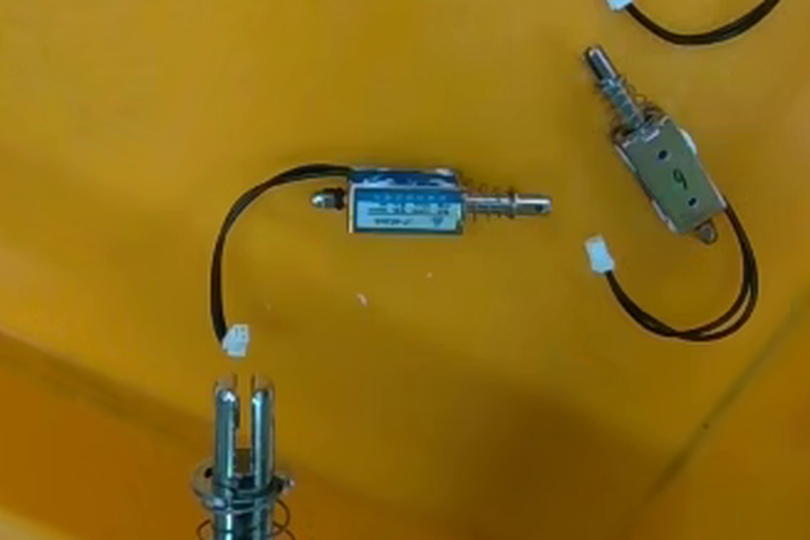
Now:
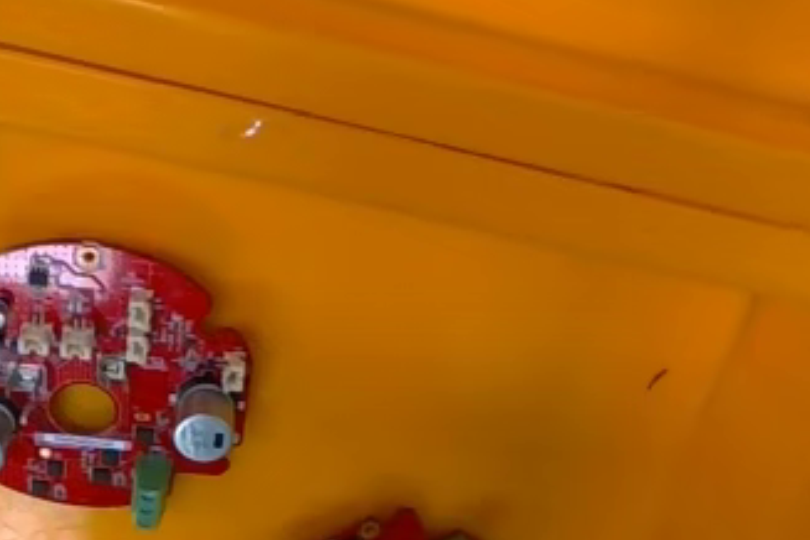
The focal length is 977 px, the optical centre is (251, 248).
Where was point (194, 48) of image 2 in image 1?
[3, 535]
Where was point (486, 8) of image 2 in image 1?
[297, 448]
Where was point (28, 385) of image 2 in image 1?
out of view
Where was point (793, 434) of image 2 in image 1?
out of view
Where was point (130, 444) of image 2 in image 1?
out of view
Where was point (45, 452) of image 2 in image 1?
out of view
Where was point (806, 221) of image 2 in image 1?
out of view
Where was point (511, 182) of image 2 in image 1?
out of view
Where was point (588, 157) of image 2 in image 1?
out of view
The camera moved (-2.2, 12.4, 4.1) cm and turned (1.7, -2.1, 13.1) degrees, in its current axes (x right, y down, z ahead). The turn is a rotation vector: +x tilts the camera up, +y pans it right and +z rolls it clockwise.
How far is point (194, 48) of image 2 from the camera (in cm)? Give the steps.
Same point in image 1: (3, 535)
Lens distortion: small
Without the rotation = (3, 535) rotated by (-1.7, 2.1, -13.1) degrees = (113, 609)
Shift in y = 609 - 48 = 561 px
Pixels from centre = 609 - 248 = 361 px
Depth = (focal length · move down - pixels from centre · move ahead) / shift = (977 · 12.4 - 361 · 4.1) / 561 = (12114.8 - 1480.1) / 561 = 10634.7 / 561 = 19.0 cm
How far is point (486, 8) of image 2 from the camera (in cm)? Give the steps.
Same point in image 1: (297, 448)
Lens distortion: small
Without the rotation = (297, 448) rotated by (-1.7, 2.1, -13.1) degrees = (381, 459)
Shift in y = 459 - 8 = 451 px
Pixels from centre = 459 - 248 = 211 px
Depth = (focal length · move down - pixels from centre · move ahead) / shift = (977 · 12.4 - 211 · 4.1) / 451 = (12114.8 - 865.1) / 451 = 11249.7 / 451 = 24.9 cm
